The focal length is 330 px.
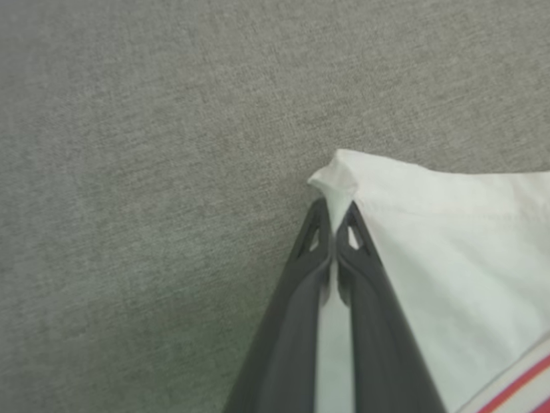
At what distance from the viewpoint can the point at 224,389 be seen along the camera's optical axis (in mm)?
116

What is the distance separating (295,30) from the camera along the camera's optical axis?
128 mm

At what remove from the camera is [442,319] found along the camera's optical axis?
0.113 metres

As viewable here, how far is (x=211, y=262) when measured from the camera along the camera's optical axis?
11.9cm

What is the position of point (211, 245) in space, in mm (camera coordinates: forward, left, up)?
(119, 22, -13)

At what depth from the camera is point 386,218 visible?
117 millimetres

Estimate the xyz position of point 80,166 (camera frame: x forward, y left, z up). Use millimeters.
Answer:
(124, 69, 15)

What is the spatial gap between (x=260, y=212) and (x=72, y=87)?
86 mm

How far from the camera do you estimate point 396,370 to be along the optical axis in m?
0.056

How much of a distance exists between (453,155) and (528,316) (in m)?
0.067

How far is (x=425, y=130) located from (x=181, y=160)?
94 millimetres

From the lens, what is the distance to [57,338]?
0.390ft

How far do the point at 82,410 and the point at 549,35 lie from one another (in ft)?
0.774

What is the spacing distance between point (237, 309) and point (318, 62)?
3.87 inches

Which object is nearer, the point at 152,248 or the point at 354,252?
the point at 354,252

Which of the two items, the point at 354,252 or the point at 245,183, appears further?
the point at 245,183

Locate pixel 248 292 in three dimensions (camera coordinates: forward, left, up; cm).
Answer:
(11.7, 0.9, -3.0)

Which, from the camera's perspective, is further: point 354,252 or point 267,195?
point 267,195

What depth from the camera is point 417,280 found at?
0.115 meters

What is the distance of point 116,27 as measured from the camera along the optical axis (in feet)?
0.436
